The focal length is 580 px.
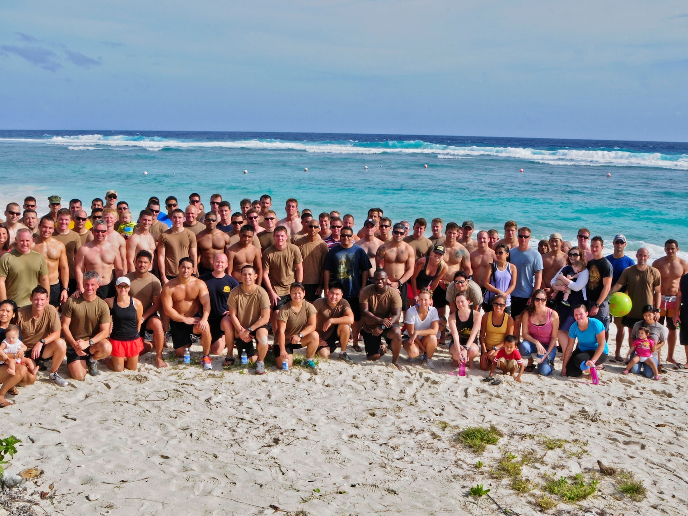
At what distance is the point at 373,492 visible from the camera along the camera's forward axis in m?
4.80

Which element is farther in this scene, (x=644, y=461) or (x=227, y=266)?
(x=227, y=266)

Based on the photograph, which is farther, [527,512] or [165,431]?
[165,431]

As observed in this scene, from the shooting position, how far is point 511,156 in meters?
50.4

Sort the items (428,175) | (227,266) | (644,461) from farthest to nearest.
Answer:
(428,175) > (227,266) > (644,461)

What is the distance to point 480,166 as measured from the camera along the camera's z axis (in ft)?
131

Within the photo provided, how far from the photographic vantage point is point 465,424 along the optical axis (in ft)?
20.0

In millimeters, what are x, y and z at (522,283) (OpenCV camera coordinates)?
(2534, 369, 8365)

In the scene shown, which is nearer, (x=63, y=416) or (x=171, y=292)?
(x=63, y=416)

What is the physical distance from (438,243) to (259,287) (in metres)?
2.77

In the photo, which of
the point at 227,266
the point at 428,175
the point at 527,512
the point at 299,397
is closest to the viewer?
the point at 527,512

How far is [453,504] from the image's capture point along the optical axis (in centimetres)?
471

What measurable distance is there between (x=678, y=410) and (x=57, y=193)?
23.4 m

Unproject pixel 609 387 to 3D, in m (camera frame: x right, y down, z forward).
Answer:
(3.24, 1.59, 7.26)

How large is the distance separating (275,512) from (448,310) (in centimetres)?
523

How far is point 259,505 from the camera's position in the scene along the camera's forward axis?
452 cm

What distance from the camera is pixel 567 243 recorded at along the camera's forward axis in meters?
9.24

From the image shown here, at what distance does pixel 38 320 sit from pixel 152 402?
1642 millimetres

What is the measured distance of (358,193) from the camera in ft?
85.2

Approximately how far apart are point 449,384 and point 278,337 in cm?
219

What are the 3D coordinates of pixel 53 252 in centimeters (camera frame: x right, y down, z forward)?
(-374, -7, 725)

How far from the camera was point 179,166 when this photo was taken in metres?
36.9

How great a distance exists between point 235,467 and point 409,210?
712 inches
